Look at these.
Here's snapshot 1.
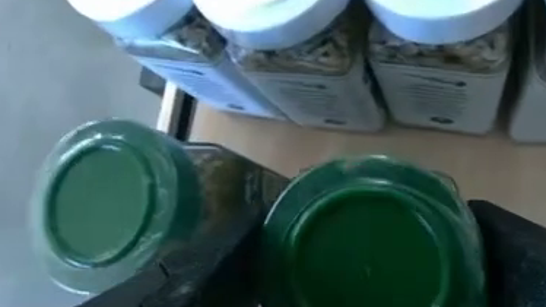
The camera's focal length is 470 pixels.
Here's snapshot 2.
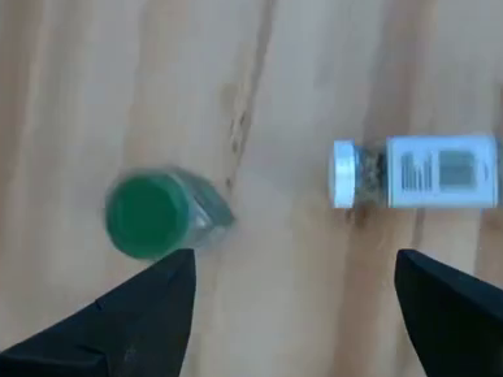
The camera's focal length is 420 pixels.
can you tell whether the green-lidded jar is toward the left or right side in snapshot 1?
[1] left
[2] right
[2]
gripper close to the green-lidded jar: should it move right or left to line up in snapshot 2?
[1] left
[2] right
[1]
